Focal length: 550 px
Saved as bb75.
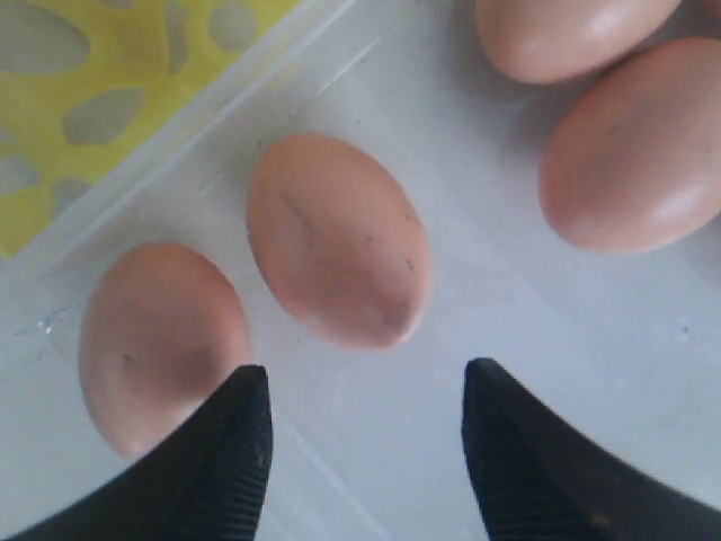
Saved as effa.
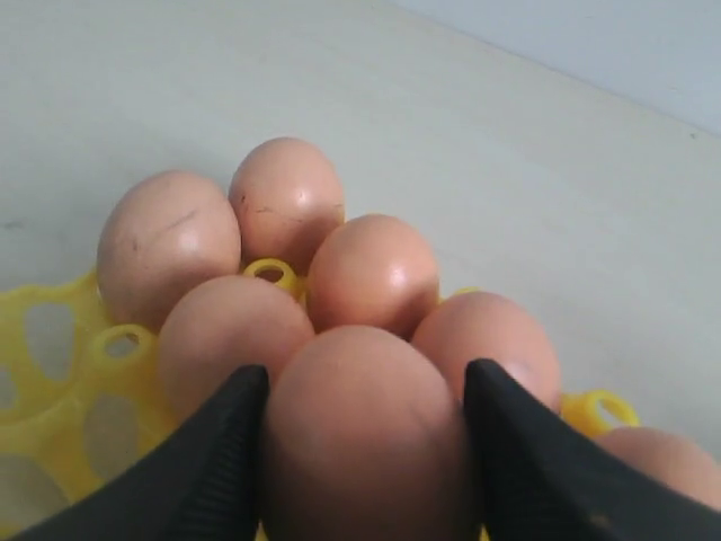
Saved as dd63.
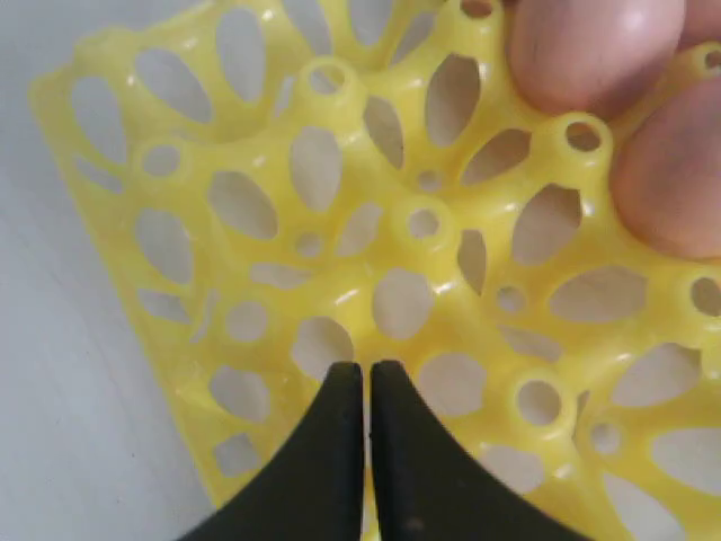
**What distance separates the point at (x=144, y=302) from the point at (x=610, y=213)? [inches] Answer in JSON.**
{"result_in": 5.5}

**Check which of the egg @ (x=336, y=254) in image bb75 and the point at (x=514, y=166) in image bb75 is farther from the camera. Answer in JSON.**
{"result": "point at (x=514, y=166) in image bb75"}

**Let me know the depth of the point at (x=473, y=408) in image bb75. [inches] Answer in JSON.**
{"result_in": 4.3}

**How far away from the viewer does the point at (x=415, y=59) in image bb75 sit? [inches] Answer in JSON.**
{"result_in": 6.3}

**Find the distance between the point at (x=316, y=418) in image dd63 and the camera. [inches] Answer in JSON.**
{"result_in": 3.6}

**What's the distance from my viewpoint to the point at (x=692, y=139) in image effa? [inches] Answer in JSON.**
{"result_in": 13.7}

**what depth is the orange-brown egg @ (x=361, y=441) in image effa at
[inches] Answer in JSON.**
{"result_in": 3.5}

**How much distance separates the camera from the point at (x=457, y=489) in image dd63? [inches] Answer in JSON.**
{"result_in": 2.8}

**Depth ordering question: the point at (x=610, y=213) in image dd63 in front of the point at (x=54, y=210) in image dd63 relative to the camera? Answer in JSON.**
{"result": true}

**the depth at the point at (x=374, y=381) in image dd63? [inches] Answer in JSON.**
{"result_in": 4.2}

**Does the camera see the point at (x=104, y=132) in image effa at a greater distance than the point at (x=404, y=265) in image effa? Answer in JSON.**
{"result": true}

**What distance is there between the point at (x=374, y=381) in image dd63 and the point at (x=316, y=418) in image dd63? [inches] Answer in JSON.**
{"result_in": 0.7}

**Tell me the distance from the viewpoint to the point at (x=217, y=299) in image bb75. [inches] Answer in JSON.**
{"result_in": 5.6}

